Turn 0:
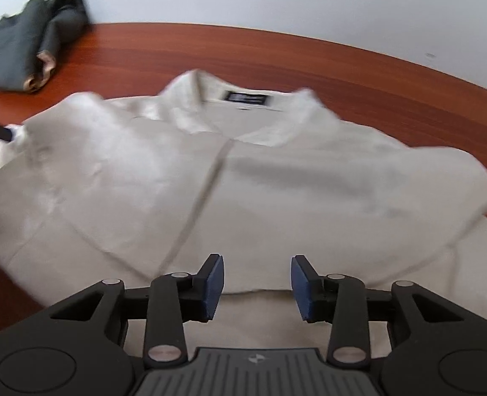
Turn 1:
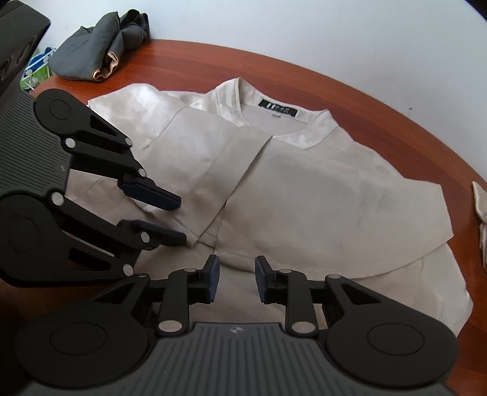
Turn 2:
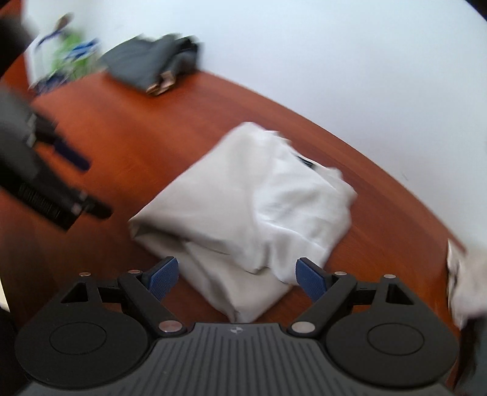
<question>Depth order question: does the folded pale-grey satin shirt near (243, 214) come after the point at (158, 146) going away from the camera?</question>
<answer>nope</answer>
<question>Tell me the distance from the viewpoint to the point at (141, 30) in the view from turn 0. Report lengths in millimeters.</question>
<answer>523</answer>
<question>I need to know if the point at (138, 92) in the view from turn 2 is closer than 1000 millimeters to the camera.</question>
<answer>yep</answer>
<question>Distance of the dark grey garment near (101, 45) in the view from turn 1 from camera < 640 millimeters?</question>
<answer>yep</answer>
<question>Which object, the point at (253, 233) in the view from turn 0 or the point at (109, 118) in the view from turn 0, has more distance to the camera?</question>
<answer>point at (109, 118) in the view from turn 0</answer>
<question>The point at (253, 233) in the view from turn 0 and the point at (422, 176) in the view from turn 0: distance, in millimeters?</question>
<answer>163</answer>
